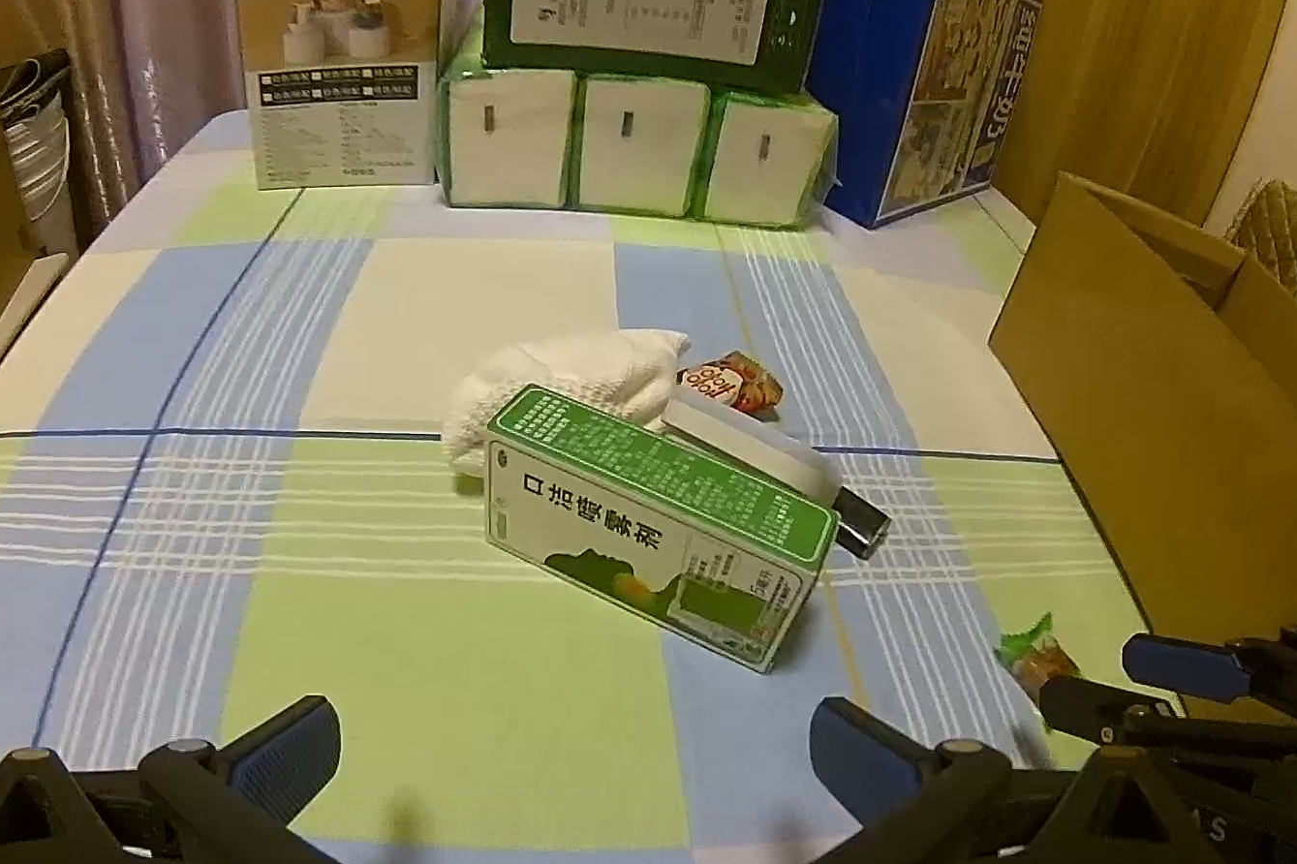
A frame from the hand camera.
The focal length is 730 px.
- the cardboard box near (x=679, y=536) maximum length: 11.2 cm.
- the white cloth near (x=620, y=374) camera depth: 26.6 cm.
